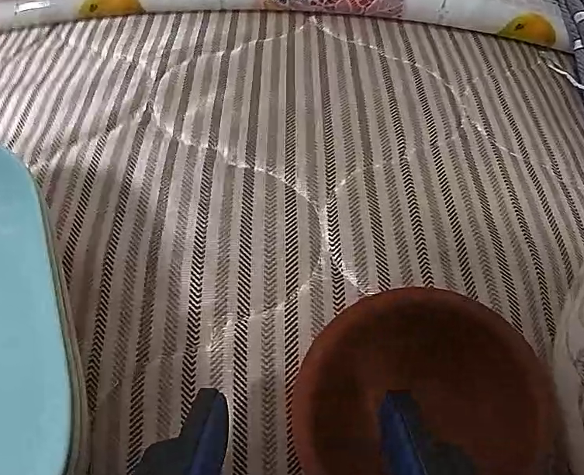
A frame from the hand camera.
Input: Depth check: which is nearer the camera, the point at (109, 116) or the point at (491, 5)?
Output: the point at (109, 116)
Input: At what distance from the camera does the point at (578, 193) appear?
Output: about 19.6 cm
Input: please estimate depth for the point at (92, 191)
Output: about 17.6 cm
